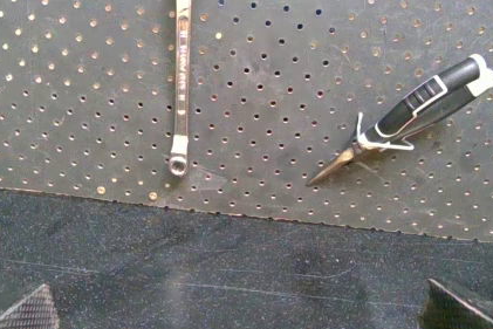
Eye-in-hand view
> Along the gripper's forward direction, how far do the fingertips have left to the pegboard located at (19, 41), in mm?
roughly 251 millimeters
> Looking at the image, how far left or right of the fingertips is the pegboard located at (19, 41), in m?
left 0.19 meters
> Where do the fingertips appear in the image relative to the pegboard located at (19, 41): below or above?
below
